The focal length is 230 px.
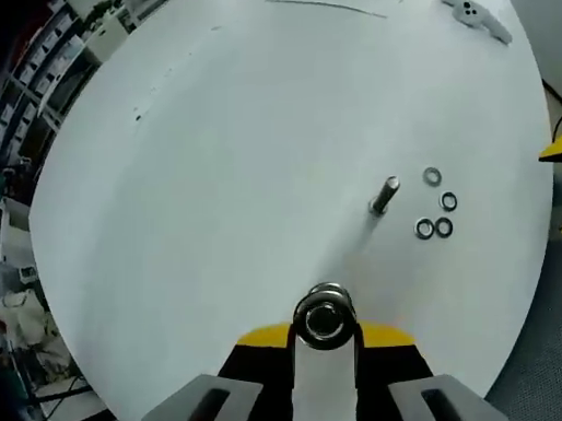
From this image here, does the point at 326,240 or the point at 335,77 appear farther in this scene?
the point at 335,77

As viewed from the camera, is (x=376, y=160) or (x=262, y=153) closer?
(x=376, y=160)

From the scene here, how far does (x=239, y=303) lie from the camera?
0.644 feet

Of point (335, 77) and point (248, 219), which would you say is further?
point (335, 77)

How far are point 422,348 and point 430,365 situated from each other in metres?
0.02

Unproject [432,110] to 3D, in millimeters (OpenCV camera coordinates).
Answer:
(160, -114, 197)

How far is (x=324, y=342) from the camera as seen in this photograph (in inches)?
4.55

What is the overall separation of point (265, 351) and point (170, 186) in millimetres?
224

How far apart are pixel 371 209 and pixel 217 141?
0.18m

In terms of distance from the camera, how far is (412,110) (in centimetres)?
20.2

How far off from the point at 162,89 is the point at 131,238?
0.24 meters

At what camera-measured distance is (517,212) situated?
14.8 centimetres

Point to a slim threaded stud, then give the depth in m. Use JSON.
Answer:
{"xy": [384, 195], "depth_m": 0.147}

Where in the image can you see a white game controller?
(470, 6)

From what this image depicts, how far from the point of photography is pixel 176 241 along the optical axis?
0.745 feet

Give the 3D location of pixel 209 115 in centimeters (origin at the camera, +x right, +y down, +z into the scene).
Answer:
(-9.1, -11.6, 26.0)

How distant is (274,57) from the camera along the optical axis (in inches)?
10.42

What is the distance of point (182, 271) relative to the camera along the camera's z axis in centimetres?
21.7

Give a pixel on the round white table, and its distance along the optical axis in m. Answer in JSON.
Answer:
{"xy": [232, 153], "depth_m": 0.236}

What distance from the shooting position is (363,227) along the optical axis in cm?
18.7
